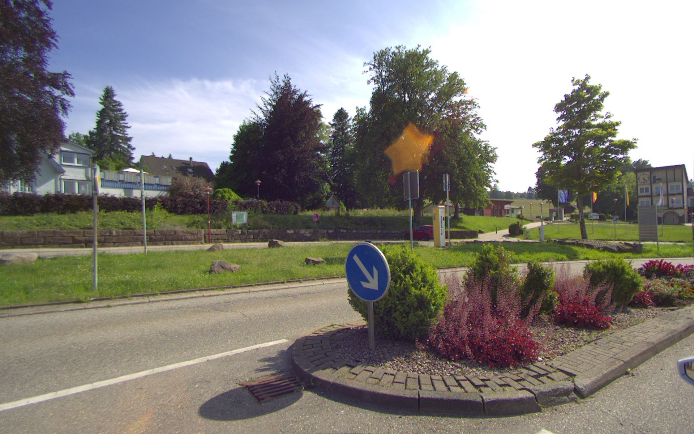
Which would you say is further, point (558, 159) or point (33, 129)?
point (558, 159)

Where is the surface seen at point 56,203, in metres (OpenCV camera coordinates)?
(-23.12, -1.23, 28.08)

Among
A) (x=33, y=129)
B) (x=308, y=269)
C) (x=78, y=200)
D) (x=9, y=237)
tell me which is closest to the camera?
(x=308, y=269)

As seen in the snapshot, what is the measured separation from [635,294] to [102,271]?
38.1ft

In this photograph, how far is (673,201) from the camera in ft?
261

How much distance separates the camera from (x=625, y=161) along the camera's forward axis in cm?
2044

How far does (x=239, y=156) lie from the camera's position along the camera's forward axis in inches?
2591

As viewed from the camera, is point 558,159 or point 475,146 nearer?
point 558,159

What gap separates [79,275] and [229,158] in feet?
204

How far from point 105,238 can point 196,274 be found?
1338cm

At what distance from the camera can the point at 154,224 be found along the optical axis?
2104cm

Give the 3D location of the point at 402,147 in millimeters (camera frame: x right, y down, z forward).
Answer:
(5580, -7273, 37310)

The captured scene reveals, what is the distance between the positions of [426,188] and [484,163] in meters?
14.5

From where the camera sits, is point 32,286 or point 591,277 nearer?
point 591,277

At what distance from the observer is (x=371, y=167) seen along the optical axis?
133 feet

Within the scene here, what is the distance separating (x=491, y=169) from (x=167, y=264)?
4692 cm

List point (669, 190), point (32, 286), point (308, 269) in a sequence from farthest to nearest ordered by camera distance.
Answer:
point (669, 190) → point (308, 269) → point (32, 286)

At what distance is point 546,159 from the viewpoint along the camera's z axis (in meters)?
23.9

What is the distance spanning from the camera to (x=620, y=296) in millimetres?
6264

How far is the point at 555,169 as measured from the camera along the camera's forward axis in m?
21.9

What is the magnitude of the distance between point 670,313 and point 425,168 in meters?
33.3

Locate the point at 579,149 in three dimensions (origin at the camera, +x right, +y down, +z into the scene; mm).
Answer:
(14153, -4125, 21926)

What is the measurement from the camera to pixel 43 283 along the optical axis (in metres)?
7.26
